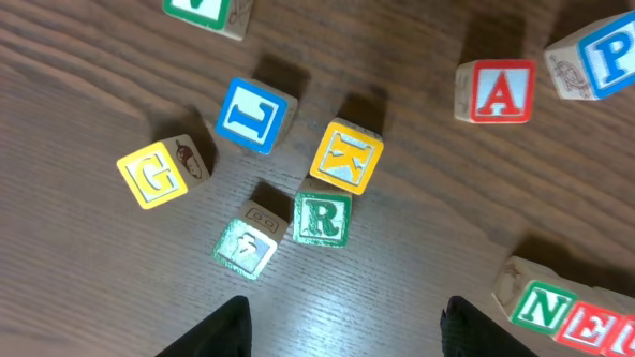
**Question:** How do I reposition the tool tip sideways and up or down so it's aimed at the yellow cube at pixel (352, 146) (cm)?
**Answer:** 0.5 to the right, then 1.6 up

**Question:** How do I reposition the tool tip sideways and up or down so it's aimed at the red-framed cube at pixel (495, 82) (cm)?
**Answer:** 7.3 to the right, then 4.7 up

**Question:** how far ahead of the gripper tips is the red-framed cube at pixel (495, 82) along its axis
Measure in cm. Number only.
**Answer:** 10.1

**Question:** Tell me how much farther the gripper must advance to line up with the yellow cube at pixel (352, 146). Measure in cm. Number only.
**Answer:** 9.7

